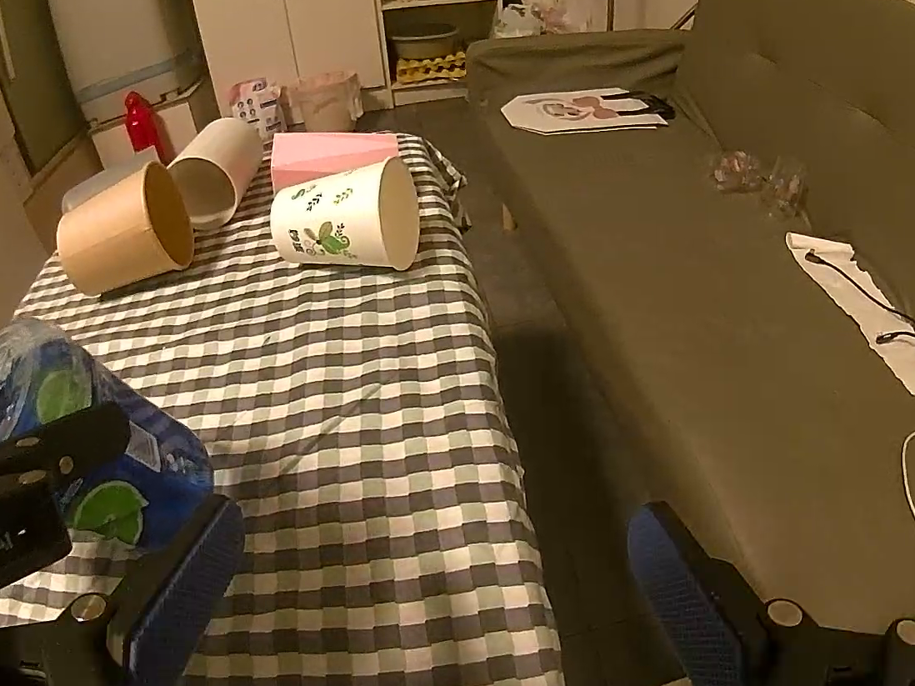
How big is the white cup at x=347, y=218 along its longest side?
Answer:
The true length of the white cup at x=347, y=218, not its pixel size, is 3.7 inches.
